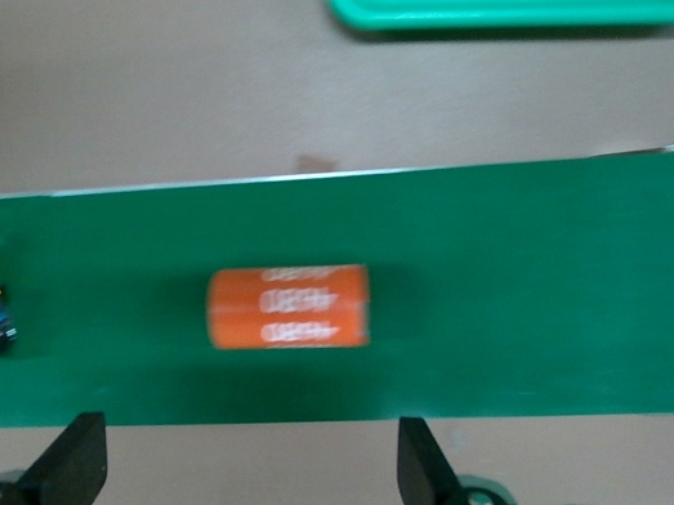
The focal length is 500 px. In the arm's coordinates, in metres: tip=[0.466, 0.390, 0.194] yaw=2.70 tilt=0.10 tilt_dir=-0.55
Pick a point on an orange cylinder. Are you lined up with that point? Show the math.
Orange cylinder: at (258, 307)
Going straight down, the gripper lands at: (285, 343)
Offset right in the image ≈ -0.014 m
Offset up in the image ≈ 0.020 m
Image right, in the arm's axes = (cos(yaw), sin(yaw)) = (cos(2.70), sin(2.70)) = (-0.904, 0.427)
Image up, in the arm's axes = (-sin(yaw), cos(yaw)) = (-0.427, -0.904)
Move = offset right * image right + offset up * image up = -0.014 * (-0.904, 0.427) + 0.020 * (-0.427, -0.904) = (0.004, -0.024) m
New position = tip + move = (0.466, 0.390) + (0.004, -0.024) = (0.470, 0.366) m
Distance to move = sqrt(0.004^2 + (-0.024)^2) = 0.024 m
Lined up (within 0.02 m)? 0.024 >= 0.02, so no
